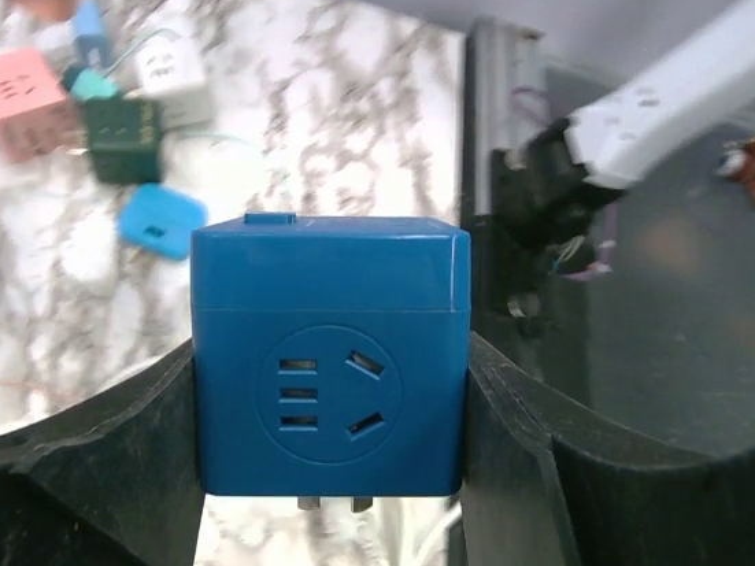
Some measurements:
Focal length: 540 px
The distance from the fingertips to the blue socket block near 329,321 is 1.6 in.
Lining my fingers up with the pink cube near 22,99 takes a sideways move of 10.4 in to the left.
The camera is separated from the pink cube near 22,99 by 16.6 in.
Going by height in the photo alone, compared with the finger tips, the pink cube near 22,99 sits higher.
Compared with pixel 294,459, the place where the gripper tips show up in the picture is higher.
